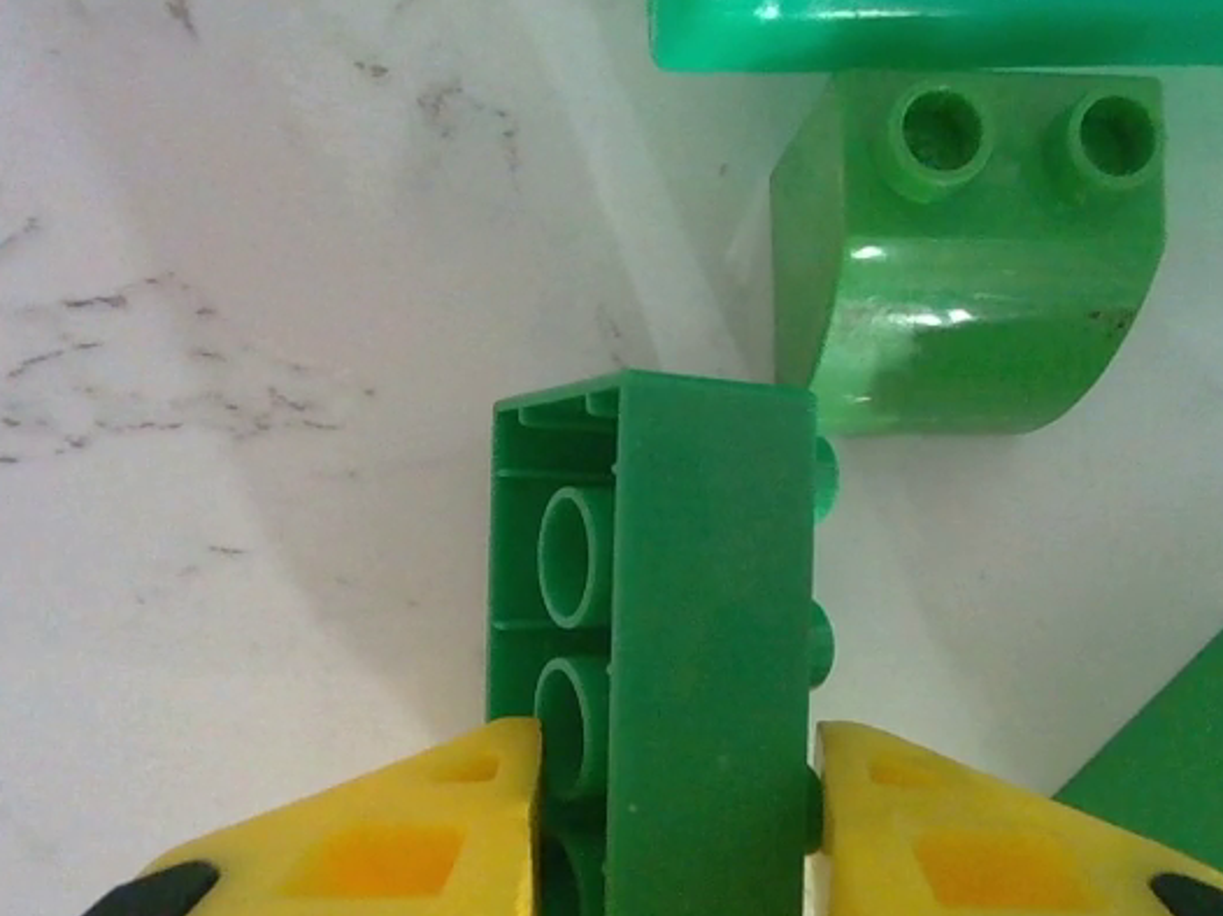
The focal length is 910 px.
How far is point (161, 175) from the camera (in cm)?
10.1
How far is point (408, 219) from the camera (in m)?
0.104
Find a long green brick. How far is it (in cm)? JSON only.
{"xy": [659, 628], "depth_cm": 7.3}
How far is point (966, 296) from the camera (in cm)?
8.3
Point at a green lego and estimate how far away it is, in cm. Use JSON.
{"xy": [968, 217], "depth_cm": 8.0}
